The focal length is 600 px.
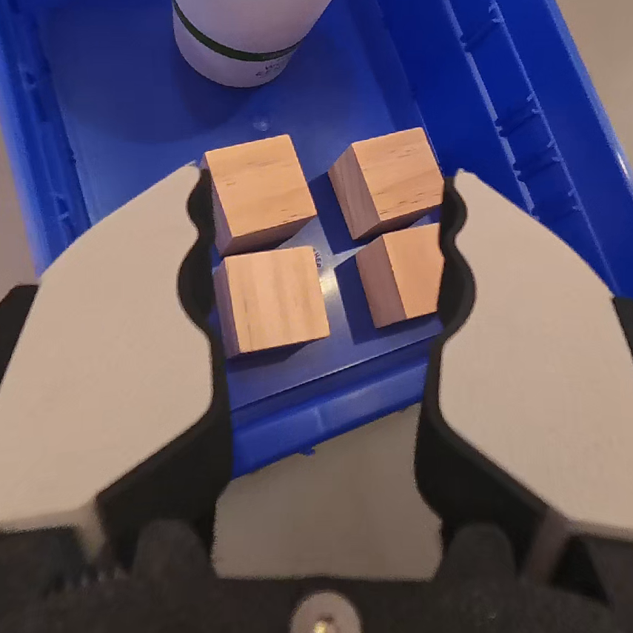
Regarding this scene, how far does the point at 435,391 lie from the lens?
0.077 meters

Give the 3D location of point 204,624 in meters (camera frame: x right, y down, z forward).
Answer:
(-0.009, 0.024, 0.054)

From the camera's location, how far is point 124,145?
0.274 m

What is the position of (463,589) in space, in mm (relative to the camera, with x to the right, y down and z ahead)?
(13, 23, 56)

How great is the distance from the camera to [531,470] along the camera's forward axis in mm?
69

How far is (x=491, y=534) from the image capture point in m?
0.064

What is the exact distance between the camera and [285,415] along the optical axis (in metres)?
0.233

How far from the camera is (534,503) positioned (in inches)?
2.64

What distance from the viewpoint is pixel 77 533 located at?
0.216 feet

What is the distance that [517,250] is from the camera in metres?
0.099

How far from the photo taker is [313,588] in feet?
0.186
